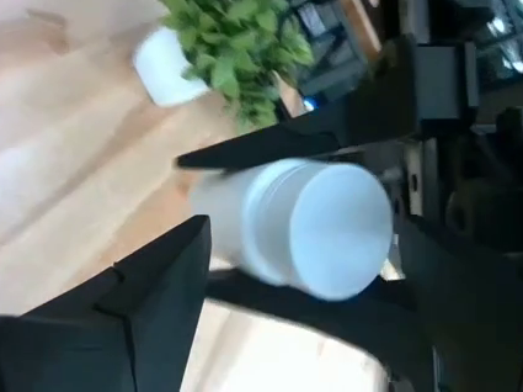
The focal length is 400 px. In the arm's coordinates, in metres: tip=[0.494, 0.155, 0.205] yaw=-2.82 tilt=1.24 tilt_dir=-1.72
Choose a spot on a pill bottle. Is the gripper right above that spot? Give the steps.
Pill bottle: at (298, 226)
Where the gripper would land: (314, 235)
Error right in the image ≈ -0.006 m
Error up in the image ≈ 0.000 m
Image right, in the arm's axes = (cos(yaw), sin(yaw)) = (cos(-2.82), sin(-2.82)) = (-0.949, -0.316)
Image up, in the arm's axes = (-sin(yaw), cos(yaw)) = (0.316, -0.949)
Move = error right × image right + error up × image up = -0.006 × (-0.949, -0.316) + 0.000 × (0.316, -0.949) = (0.006, 0.002) m
Target = tip + move = (0.494, 0.155) + (0.006, 0.002) = (0.500, 0.157) m
Distance to move = √(0.006² + 0.002²) = 0.006 m
Lined up (within 0.02 m)? 0.006 < 0.02, so yes
